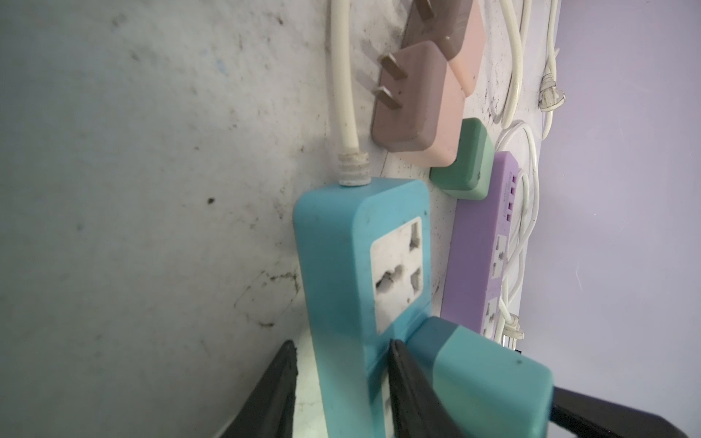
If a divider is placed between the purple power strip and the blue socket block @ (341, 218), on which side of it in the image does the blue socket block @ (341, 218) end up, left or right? left
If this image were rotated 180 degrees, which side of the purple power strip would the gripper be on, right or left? right
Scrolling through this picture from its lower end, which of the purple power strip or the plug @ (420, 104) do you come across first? the purple power strip
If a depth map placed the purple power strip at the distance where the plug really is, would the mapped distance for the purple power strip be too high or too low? too low
